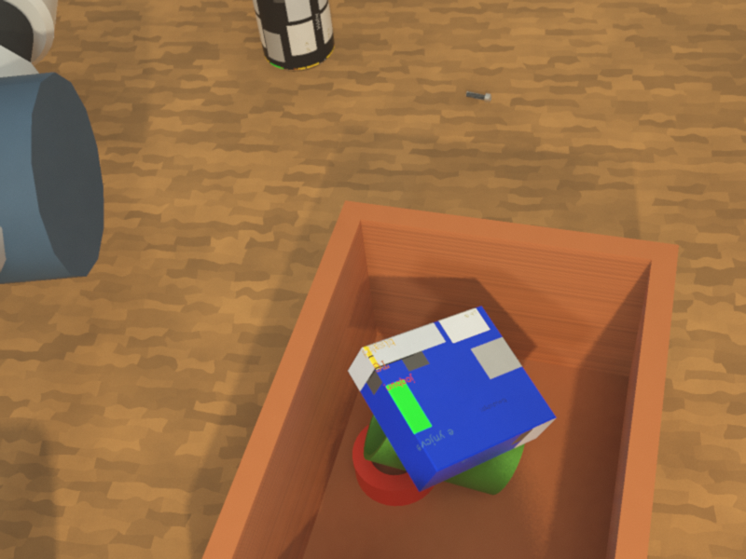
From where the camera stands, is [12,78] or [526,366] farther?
[526,366]

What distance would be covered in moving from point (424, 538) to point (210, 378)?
191 millimetres

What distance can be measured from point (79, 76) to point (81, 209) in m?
0.454

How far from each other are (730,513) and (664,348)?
0.440 ft

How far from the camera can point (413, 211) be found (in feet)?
1.963

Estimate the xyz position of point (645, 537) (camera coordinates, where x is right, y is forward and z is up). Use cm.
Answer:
(12.5, 45.1, -11.8)

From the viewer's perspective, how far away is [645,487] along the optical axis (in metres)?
0.466

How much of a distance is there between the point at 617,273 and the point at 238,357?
0.886ft

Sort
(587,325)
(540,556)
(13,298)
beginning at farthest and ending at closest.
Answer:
(13,298) > (587,325) > (540,556)

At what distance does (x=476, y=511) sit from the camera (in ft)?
1.947

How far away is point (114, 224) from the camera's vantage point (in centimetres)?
78.6

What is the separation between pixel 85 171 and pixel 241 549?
21.1 centimetres

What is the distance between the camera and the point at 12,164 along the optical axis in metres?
0.444

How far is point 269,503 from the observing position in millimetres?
506

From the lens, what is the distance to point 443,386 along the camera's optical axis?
0.517 metres

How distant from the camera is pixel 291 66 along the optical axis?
2.900ft

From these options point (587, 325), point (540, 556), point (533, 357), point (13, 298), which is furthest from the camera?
point (13, 298)

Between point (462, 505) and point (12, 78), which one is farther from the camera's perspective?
point (462, 505)

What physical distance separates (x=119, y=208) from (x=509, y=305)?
348 millimetres

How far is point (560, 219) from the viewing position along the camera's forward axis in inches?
29.38

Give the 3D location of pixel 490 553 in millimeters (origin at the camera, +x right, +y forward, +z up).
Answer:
(68, 575, -161)

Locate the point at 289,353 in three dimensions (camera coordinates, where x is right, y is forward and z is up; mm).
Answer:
(-46, 537, -40)
